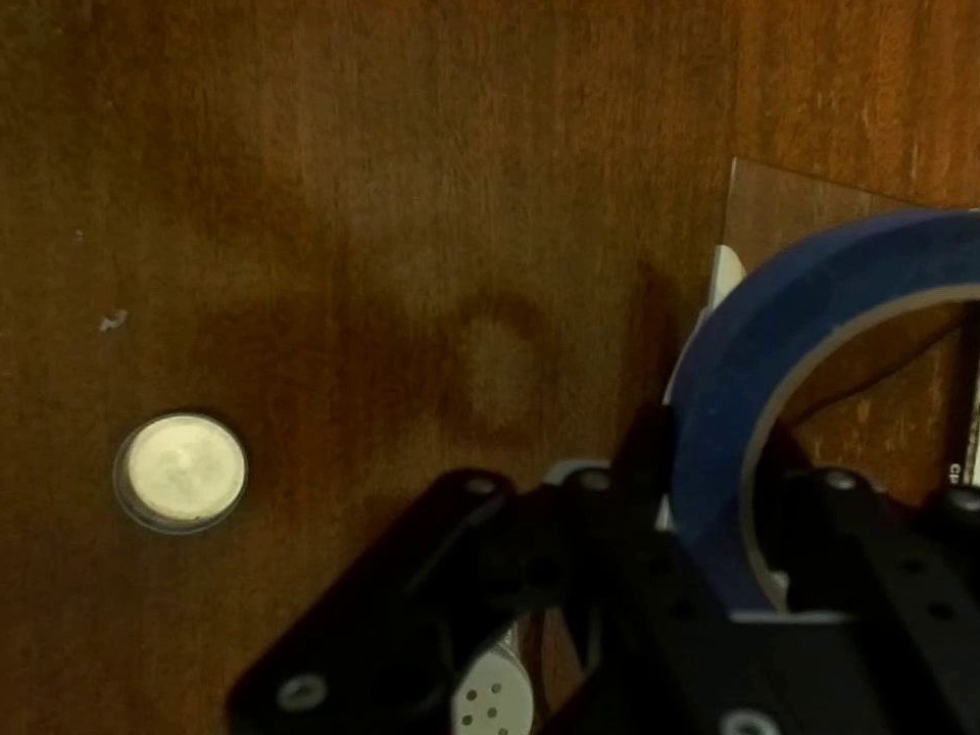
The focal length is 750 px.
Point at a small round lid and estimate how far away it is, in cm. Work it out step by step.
Pixel: (182, 472)
Edges: (151, 421), (209, 526)
Span in the image = √((209 − 151)² + (526 − 421)²) = 120 px
Physical span ≈ 4.4 cm
Distance = focal length × physical span ÷ span in the image = 750 × 4.4 ÷ 120 = 27.5 cm
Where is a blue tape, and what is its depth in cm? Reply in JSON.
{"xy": [930, 254], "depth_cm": 12.8}
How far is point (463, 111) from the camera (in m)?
0.31
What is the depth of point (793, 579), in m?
0.12
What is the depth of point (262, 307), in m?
0.28
